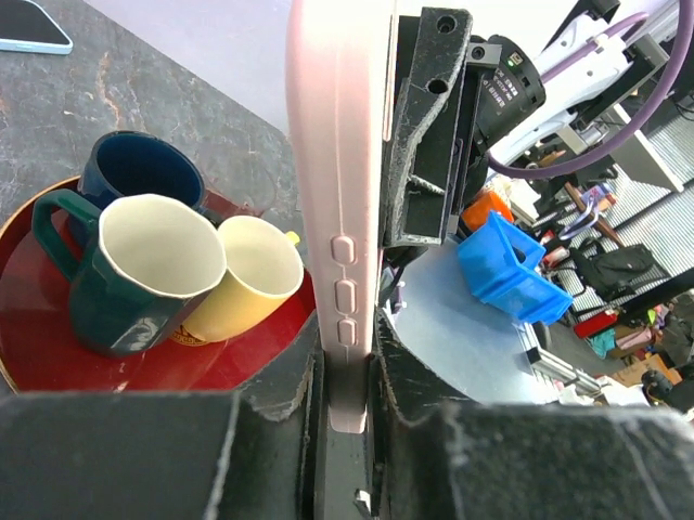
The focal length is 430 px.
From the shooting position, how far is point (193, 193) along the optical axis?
0.374 metres

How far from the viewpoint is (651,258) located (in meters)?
3.561

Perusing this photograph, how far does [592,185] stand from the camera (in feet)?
10.006

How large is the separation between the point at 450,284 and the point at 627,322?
12.990 feet

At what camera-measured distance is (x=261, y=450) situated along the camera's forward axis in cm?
4.8

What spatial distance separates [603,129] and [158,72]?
0.911 metres

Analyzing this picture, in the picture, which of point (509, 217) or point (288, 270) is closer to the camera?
point (288, 270)

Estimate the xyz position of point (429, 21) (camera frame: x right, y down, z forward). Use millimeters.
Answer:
(32, -101, 177)

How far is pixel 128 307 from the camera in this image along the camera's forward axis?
0.853 feet

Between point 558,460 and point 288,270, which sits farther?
point 288,270

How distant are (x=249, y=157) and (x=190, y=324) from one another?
0.318m

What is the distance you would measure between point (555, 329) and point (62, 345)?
3831 mm

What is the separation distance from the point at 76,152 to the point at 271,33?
36.3 centimetres

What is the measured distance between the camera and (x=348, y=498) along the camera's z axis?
39.1 centimetres

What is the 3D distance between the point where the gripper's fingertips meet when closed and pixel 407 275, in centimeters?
56.6

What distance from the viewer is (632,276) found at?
139.93 inches

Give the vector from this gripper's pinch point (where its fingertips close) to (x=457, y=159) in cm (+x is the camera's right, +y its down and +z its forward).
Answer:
(4.8, -6.4, 4.1)

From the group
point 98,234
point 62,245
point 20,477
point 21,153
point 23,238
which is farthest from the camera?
point 21,153

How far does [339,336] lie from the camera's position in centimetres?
9.8

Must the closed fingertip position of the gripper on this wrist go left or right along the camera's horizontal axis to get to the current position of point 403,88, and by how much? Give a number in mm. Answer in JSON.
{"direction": "right", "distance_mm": 22}

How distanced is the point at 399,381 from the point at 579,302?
178.27 inches

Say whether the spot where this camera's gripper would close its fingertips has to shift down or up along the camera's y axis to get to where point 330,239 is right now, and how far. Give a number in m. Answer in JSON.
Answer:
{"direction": "up", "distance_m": 0.022}

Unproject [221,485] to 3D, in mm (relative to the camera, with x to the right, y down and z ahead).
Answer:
(-11, 19, 36)

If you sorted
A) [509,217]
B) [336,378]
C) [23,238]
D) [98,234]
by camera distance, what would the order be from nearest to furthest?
[336,378] → [98,234] → [23,238] → [509,217]

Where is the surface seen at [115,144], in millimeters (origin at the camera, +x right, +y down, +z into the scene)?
(-192, -95, 340)

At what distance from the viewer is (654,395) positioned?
0.896 m

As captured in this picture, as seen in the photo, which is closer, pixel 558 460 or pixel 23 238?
pixel 558 460
